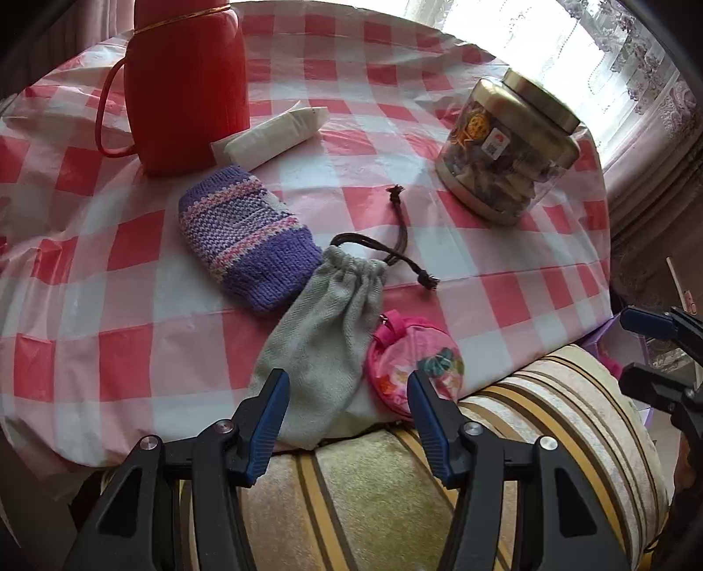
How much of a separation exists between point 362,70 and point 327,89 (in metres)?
0.090

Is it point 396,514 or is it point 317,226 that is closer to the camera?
point 396,514

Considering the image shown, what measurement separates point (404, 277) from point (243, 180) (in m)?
0.155

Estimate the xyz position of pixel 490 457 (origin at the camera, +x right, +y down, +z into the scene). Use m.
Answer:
(0.041, 0.044, 0.060)

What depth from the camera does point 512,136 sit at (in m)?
0.181

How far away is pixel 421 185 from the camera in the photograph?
0.269 m

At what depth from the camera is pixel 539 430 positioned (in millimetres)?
128

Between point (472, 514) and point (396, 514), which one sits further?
point (396, 514)

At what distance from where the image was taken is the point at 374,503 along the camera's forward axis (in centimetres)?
10.8

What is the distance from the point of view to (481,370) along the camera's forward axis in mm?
198

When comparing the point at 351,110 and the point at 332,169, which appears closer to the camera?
the point at 332,169

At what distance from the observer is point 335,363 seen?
0.537 ft

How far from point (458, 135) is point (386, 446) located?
0.991 feet

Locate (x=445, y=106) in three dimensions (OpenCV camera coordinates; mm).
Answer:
(179, -355, 369)

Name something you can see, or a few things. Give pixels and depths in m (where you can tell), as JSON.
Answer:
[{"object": "gold-lidded jar", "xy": [505, 144], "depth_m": 0.192}, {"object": "white tissue pack", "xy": [272, 136], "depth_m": 0.223}, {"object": "grey drawstring pouch", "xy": [327, 333], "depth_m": 0.165}, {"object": "red thermos jug", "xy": [186, 84]}, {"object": "purple knitted pouch", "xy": [248, 237], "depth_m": 0.176}, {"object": "red-and-white checked tablecloth", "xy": [505, 298], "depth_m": 0.234}]

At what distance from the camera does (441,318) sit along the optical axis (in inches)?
8.25

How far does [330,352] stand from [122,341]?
157mm

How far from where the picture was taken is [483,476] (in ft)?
0.177
